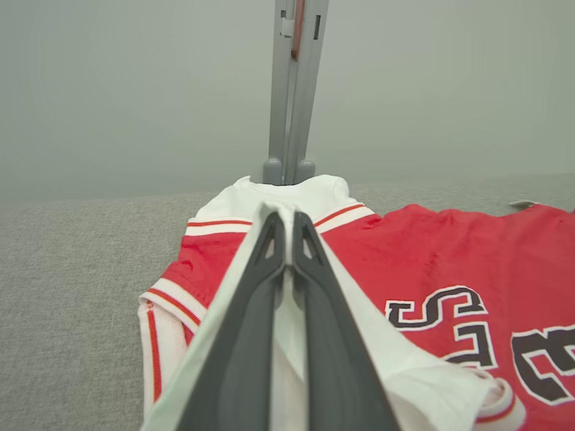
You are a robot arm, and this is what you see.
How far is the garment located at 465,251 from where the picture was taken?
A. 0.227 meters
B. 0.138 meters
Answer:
A. 0.227 meters
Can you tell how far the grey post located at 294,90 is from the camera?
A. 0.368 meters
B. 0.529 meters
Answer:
B. 0.529 meters
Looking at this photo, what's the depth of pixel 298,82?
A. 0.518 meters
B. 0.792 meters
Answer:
A. 0.518 meters
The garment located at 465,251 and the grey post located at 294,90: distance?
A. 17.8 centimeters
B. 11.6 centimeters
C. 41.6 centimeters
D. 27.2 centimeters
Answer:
C. 41.6 centimeters
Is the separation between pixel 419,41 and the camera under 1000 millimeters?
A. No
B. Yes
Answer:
B. Yes
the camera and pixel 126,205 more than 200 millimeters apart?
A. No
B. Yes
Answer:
B. Yes
